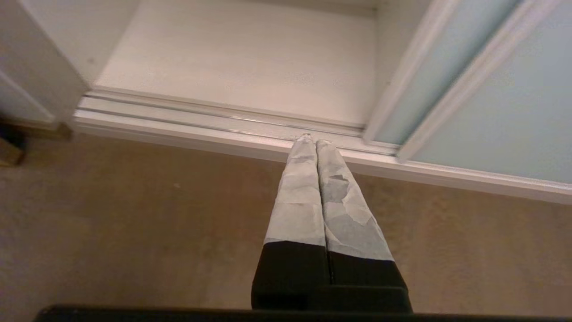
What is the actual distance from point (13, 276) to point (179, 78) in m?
0.591

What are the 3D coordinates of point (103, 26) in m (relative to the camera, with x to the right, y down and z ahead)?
(-0.490, -0.364, 0.761)

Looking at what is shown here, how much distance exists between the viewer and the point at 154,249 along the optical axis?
2.192ft

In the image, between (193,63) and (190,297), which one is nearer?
(190,297)

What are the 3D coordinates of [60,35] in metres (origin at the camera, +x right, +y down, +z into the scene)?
(-0.507, -0.285, 0.638)

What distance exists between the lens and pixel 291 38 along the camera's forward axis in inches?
34.06

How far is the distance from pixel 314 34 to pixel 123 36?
56.7 centimetres

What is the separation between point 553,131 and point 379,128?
1.035 ft

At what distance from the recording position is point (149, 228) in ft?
2.254

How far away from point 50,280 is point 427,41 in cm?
88.1

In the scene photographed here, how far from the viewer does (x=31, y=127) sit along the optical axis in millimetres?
734

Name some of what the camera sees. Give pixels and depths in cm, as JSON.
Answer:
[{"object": "door", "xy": [505, 99], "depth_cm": 47.6}]

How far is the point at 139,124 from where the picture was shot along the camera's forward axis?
730mm

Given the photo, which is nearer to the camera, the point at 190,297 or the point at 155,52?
the point at 190,297

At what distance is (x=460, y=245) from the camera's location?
715 mm

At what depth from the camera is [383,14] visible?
849mm

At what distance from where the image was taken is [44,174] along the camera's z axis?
728 mm
